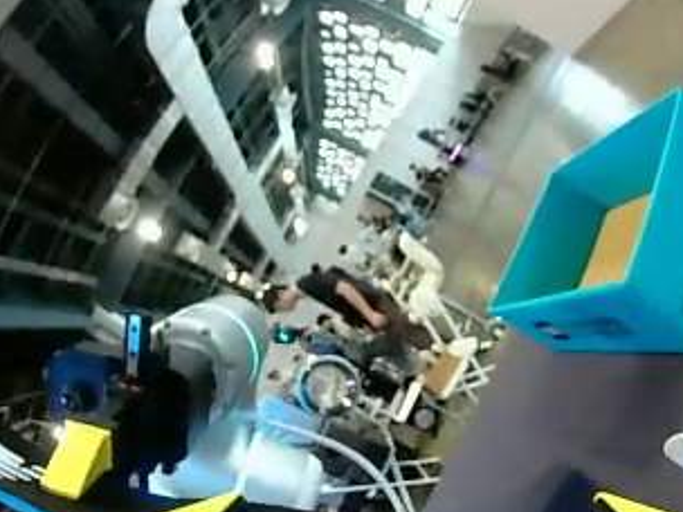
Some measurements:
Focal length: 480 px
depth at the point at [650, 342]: 0.455 m.
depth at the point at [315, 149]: 8.011 m.
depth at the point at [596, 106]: 3.561 m.
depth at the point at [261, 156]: 8.074 m.
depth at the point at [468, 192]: 6.081 m.
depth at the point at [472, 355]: 2.317 m.
